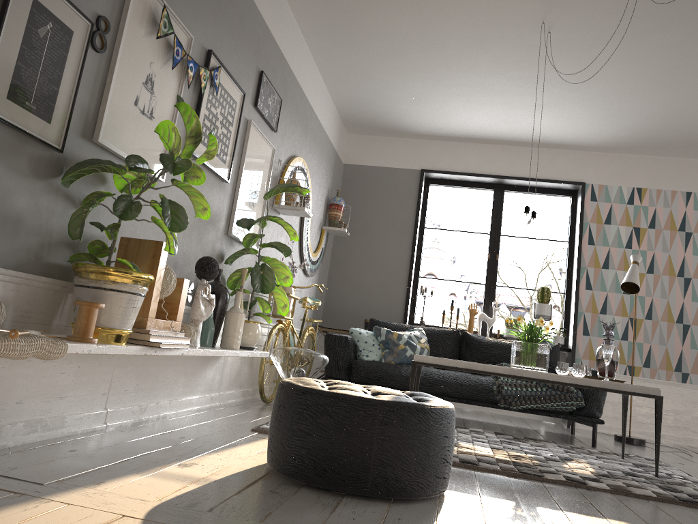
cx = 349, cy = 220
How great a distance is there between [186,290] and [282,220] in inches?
51.7

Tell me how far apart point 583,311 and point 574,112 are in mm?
2130

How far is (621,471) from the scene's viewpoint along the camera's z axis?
3426 millimetres

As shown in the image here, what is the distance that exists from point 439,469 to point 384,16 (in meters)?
3.49

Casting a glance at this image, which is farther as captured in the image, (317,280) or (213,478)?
(317,280)

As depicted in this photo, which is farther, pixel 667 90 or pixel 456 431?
pixel 667 90

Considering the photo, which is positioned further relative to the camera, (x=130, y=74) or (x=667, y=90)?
(x=667, y=90)

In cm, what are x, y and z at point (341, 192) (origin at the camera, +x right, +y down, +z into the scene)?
(-9, -34, 719)

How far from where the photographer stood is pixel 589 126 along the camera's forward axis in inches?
242

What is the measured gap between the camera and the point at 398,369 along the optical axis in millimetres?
5032

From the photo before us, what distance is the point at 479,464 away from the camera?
9.85 feet

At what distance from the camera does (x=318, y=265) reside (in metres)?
6.37

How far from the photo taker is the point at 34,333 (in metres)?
1.86

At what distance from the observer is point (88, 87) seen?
93.7 inches

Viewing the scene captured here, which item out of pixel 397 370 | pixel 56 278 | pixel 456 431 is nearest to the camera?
pixel 56 278

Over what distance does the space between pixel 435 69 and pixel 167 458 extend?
4.10 metres

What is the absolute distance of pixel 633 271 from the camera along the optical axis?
5512 mm

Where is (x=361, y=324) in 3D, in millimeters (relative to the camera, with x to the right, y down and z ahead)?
(142, 1167, 6797)

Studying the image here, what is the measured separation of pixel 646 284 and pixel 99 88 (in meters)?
5.87

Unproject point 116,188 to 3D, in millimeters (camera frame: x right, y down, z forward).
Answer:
(-1016, -140, 2631)

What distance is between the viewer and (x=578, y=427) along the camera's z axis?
6176mm

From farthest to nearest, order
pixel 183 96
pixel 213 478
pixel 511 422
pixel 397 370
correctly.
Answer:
1. pixel 511 422
2. pixel 397 370
3. pixel 183 96
4. pixel 213 478

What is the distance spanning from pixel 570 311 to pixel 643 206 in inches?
54.8
